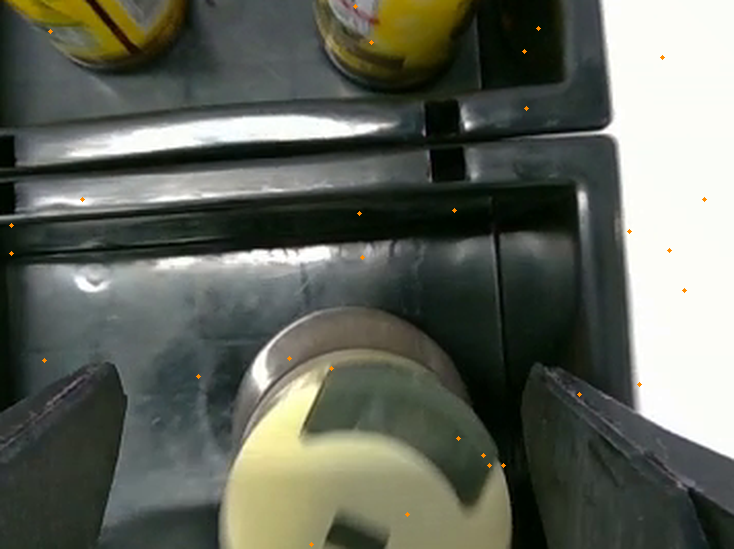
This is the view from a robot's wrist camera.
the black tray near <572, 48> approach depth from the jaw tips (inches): 2.3
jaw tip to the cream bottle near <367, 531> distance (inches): 1.2
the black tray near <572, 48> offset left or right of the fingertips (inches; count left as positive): -2.0
